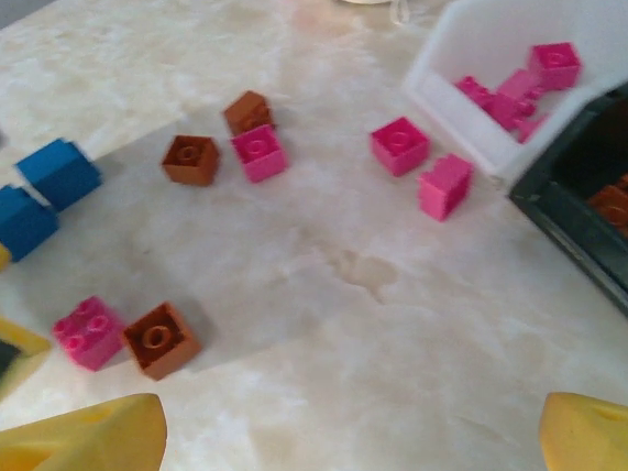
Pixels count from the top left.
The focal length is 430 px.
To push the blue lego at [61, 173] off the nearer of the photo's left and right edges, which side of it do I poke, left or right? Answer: right
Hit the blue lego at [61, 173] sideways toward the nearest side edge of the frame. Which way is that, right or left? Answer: left
